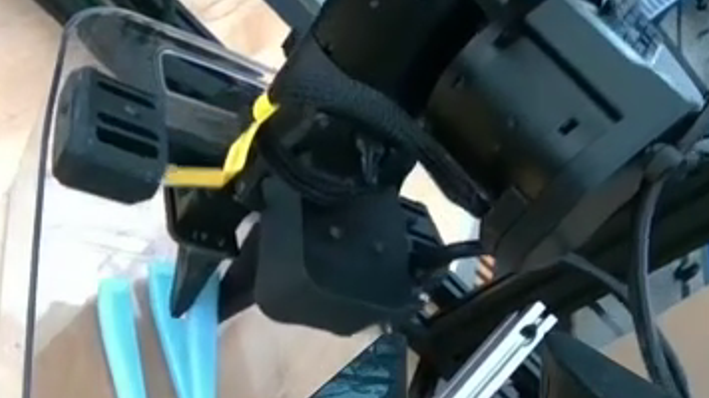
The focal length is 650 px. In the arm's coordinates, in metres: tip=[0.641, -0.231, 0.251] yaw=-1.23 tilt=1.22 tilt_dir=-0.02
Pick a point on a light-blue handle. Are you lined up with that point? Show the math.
Light-blue handle: pixel (114, 299)
Spot straight below the gripper: below the picture
Error right in the picture ≈ -0.002 m
Error up in the picture ≈ 0.135 m
Picture right, in the arm's axes = (cos(yaw), sin(yaw)) = (cos(-1.23), sin(-1.23)) = (0.334, -0.942)
Picture up, in the arm's axes = (-sin(yaw), cos(yaw)) = (0.942, 0.334)
Move = error right × picture right + error up × picture up = -0.002 × (0.334, -0.942) + 0.135 × (0.942, 0.334) = (0.127, 0.047) m
Goal = tip + move = (0.641, -0.231) + (0.127, 0.047) = (0.768, -0.184) m
Distance to move = √(0.127² + 0.047²) = 0.135 m
Lined up (within 0.02 m)? 0.135 ≥ 0.02, so no
